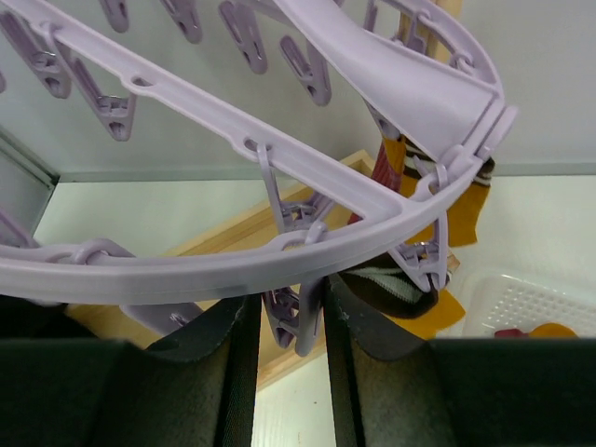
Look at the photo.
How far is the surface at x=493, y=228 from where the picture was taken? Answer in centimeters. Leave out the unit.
55.3
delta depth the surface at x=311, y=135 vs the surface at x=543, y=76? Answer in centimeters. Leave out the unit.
13.6
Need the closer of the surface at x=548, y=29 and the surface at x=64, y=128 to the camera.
surface at x=548, y=29
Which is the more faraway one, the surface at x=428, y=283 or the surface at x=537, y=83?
surface at x=537, y=83
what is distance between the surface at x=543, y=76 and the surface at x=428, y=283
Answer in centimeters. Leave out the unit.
42.3
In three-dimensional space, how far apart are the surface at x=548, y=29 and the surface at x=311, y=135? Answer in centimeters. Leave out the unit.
33.2
